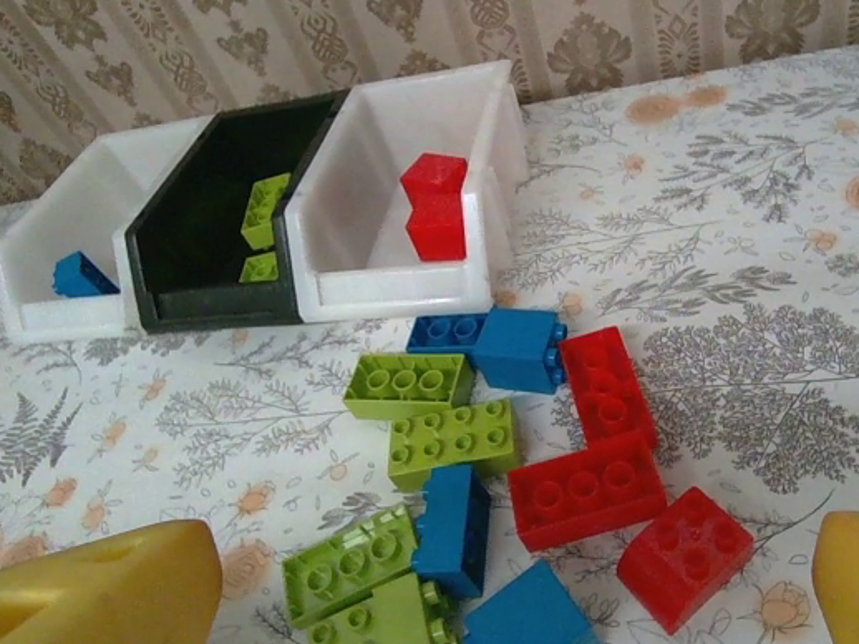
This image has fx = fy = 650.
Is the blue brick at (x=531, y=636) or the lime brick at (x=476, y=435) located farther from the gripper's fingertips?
the lime brick

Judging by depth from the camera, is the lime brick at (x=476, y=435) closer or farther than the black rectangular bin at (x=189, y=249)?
closer

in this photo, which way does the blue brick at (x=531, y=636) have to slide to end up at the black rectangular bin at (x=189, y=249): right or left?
left

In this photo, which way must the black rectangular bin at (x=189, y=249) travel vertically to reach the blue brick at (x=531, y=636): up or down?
down

